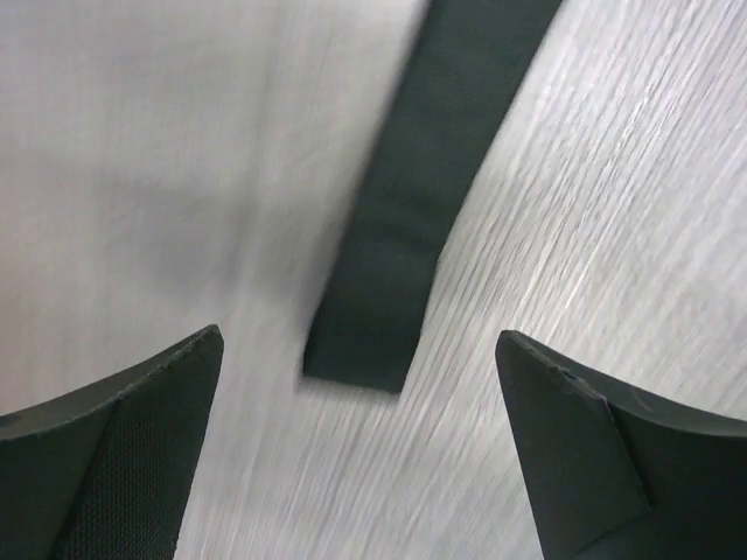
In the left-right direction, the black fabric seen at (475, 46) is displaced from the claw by 3.3 centimeters to the right.
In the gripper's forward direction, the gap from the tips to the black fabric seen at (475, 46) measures 5.5 centimeters.
